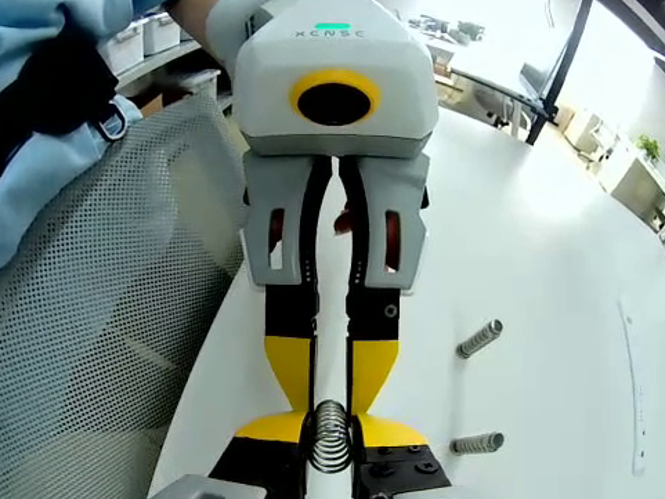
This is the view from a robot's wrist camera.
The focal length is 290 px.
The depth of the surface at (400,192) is 12.7 centimetres.
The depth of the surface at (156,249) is 23.2 centimetres.
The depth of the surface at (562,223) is 41.6 centimetres.
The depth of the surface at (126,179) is 19.5 centimetres.
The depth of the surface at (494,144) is 55.2 centimetres.
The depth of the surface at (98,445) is 12.8 centimetres.
